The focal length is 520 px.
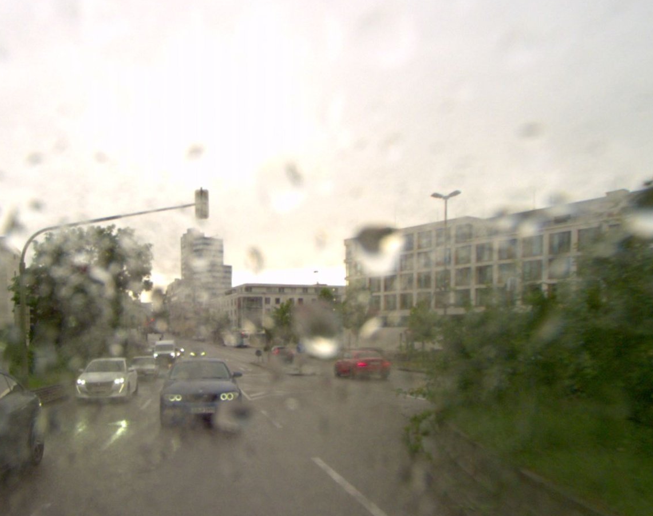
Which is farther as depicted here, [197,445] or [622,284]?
[197,445]

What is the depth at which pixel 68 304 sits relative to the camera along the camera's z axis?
29.0 m

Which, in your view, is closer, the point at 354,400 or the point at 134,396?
the point at 354,400

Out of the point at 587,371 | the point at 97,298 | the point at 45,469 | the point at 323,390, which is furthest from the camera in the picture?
the point at 97,298

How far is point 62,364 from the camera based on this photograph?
24.6m

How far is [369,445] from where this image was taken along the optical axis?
886 cm

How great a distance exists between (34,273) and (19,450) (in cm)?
2879

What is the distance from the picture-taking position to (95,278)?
30702mm

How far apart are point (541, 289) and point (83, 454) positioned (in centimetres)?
739

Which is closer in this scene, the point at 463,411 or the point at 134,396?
the point at 463,411

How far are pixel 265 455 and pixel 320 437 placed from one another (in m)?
1.91

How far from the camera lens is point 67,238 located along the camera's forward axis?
30594mm

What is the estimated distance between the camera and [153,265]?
34.6m

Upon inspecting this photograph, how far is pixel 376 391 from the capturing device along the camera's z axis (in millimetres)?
19563

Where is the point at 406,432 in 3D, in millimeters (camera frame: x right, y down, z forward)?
(1348, 3180, 9847)

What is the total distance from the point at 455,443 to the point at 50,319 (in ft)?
110

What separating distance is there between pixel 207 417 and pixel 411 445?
379cm

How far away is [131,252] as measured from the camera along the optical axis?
32.0m

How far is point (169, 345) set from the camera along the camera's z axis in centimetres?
4819

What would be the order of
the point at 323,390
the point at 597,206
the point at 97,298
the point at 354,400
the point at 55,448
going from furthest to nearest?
1. the point at 597,206
2. the point at 97,298
3. the point at 323,390
4. the point at 354,400
5. the point at 55,448

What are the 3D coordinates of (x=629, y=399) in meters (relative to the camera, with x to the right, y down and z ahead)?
(2.17, 1.10, 4.55)

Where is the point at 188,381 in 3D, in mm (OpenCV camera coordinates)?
(-3120, 2701, 11065)

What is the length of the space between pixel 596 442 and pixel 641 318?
79.3 inches
